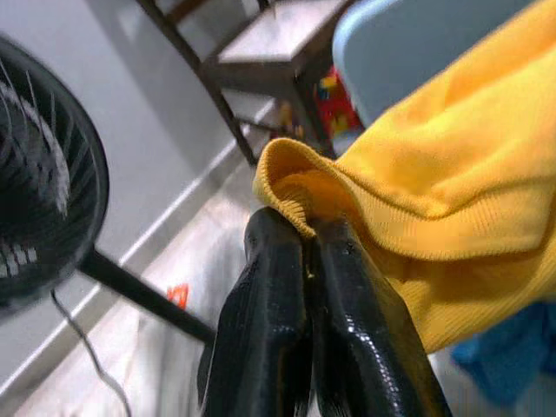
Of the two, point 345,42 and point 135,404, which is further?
point 135,404

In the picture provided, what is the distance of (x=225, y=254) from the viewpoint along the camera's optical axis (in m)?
1.077

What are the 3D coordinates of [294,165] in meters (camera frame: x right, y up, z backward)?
(0.003, 0.012, -0.088)

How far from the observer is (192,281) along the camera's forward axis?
3.498 ft

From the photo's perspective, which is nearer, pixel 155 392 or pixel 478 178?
pixel 478 178

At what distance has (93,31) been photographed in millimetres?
873

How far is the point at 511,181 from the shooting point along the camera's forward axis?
9.6cm

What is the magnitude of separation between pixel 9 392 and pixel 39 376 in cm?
7.3

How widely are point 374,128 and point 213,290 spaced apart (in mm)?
954

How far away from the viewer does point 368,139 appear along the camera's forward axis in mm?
117

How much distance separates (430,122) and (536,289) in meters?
0.061

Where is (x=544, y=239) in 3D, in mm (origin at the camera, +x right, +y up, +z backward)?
(73, -7, -95)

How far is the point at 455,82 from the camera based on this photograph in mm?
128

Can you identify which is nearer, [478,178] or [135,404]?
[478,178]

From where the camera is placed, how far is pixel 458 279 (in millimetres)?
98

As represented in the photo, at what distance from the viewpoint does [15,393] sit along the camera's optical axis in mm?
1038

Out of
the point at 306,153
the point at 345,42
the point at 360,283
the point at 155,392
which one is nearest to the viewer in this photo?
the point at 360,283

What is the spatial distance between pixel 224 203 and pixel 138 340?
1.663 ft

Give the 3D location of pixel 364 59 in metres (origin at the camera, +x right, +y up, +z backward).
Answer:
(0.079, 0.144, -0.324)

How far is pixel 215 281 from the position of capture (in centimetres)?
102.9

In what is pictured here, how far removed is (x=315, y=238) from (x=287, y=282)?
17 mm

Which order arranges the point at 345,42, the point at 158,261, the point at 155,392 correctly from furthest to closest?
the point at 158,261
the point at 155,392
the point at 345,42

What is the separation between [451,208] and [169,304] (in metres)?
0.579
